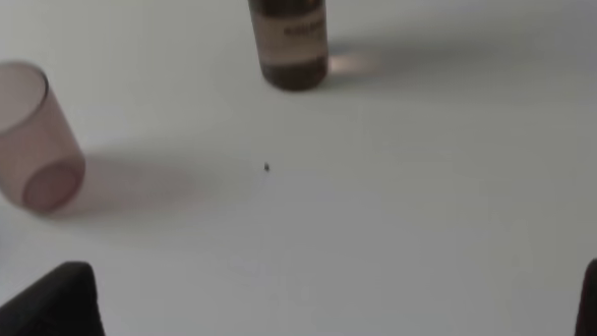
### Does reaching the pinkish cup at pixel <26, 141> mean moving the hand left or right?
left

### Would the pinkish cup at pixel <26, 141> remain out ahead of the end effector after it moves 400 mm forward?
no

